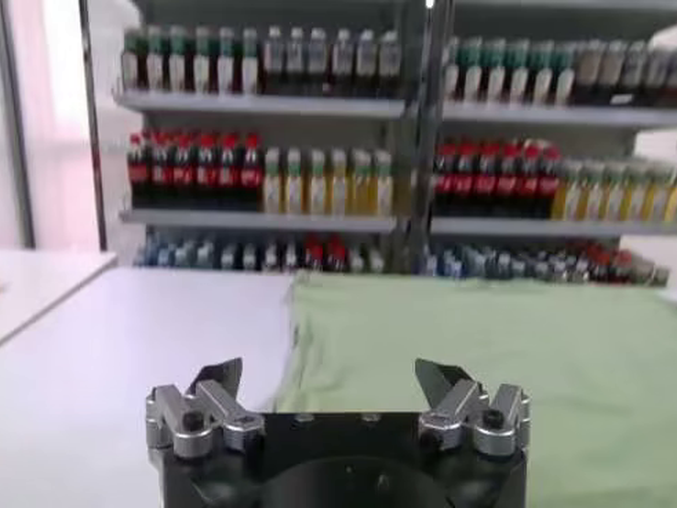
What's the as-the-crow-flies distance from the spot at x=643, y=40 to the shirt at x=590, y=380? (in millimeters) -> roughly 1872 mm
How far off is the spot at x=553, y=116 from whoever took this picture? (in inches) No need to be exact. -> Estimated at 58 in.
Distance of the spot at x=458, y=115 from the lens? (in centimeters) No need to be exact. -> Depth: 143 cm.
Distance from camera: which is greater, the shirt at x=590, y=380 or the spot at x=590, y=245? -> The more distant is the spot at x=590, y=245.
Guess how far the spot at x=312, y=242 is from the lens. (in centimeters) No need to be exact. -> The camera is 158 cm from the spot at x=312, y=242.
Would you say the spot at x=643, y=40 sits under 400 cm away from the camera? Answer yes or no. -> yes
